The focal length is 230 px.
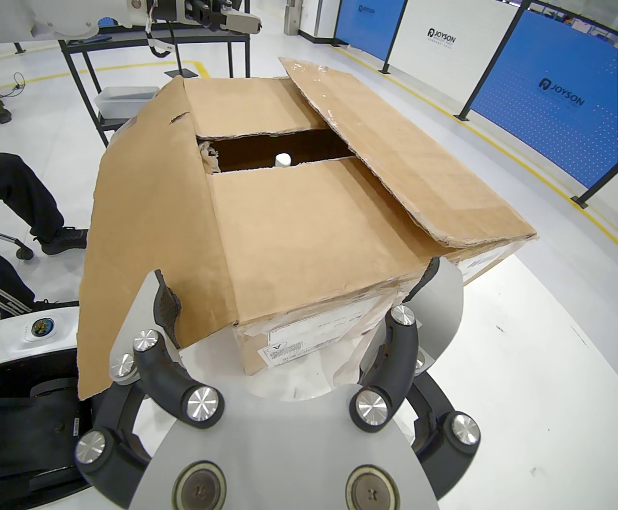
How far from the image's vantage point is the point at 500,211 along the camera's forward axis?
0.176 m

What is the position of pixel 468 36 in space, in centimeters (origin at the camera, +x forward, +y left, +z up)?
(216.5, -178.5, 222.6)

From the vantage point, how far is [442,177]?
0.614ft

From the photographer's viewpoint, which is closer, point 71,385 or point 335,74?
point 335,74

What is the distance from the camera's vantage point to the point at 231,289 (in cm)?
12.3

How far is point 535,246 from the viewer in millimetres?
1398

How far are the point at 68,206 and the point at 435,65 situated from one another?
12.242ft

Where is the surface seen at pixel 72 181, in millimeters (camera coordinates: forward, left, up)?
(1261, 1292, 386)

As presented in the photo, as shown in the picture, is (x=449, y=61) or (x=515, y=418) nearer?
(x=515, y=418)

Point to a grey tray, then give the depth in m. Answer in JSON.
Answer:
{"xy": [125, 99], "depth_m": 1.053}

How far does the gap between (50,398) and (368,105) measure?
851 mm

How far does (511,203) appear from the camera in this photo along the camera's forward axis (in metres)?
1.641

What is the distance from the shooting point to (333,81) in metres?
0.288

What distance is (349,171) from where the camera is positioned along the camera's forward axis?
202mm

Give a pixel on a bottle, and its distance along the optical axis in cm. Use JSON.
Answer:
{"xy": [281, 159], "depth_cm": 22.8}

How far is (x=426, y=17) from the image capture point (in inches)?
96.15

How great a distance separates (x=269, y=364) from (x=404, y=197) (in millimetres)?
188

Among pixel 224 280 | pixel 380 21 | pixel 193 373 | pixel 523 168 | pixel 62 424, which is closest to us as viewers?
pixel 224 280

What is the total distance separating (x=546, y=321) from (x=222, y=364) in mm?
455
